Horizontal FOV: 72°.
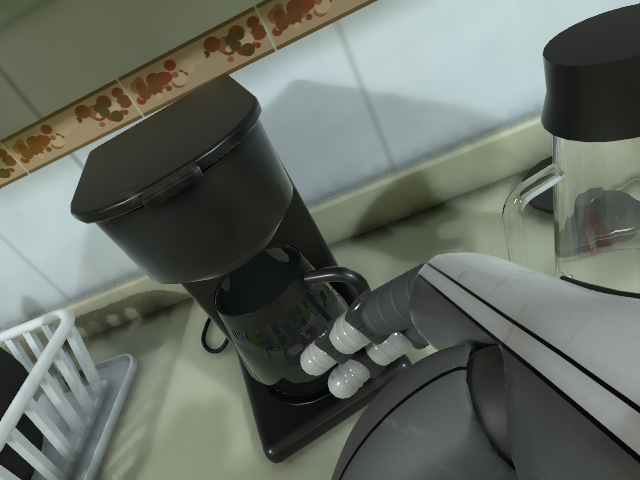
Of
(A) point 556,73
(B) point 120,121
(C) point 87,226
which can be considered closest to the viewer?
(A) point 556,73

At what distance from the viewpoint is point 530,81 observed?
1.886 feet

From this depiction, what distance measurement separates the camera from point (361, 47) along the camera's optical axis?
546 mm

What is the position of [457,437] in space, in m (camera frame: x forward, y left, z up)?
(0.075, -0.023, -0.034)

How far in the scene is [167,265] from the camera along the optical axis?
33.0 cm

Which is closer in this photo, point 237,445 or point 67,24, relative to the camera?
point 237,445

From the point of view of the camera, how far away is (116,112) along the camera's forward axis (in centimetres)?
58.4

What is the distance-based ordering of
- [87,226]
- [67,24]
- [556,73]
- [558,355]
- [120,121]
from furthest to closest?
[87,226] → [120,121] → [67,24] → [556,73] → [558,355]

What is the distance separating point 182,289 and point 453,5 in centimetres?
57.2

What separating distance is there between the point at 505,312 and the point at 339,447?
0.395 m

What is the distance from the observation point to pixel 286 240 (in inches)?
20.38

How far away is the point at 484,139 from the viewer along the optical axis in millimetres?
601

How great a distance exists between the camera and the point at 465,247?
0.567 m

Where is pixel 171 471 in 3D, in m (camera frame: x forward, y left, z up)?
(0.496, 0.167, -0.260)

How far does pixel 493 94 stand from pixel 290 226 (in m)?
0.325

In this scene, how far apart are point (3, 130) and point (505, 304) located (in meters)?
0.706

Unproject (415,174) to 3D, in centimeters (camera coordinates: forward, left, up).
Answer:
(62.5, -13.5, 9.3)

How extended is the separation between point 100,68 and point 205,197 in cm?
36.7

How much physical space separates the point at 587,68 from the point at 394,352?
0.814ft

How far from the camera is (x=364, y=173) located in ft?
2.121

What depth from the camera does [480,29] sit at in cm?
53.7

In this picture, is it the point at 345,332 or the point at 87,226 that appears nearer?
the point at 345,332

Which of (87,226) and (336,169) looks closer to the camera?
(336,169)
